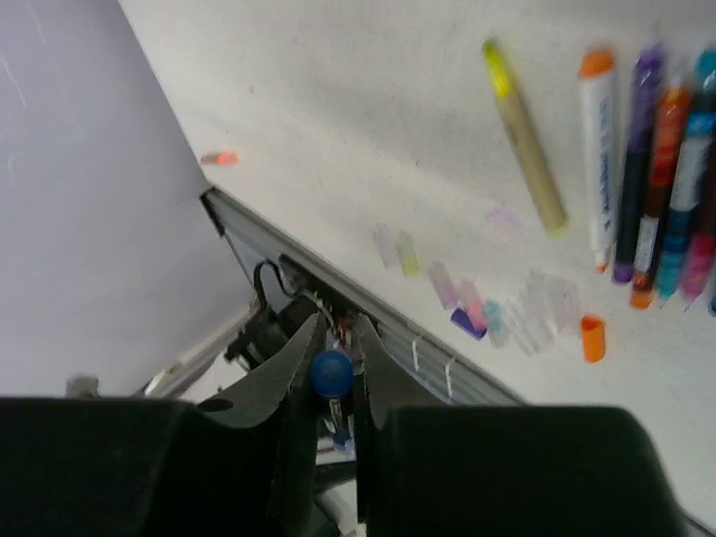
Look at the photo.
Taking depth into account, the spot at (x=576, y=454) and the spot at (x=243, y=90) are 44.9 cm apart.
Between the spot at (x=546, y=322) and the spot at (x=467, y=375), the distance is 17.6 cm.
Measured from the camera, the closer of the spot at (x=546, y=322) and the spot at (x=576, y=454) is the spot at (x=576, y=454).
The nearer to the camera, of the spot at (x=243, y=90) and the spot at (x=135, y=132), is the spot at (x=243, y=90).
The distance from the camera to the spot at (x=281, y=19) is 30.8 cm.
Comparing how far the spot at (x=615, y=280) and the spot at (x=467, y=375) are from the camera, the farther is the spot at (x=467, y=375).
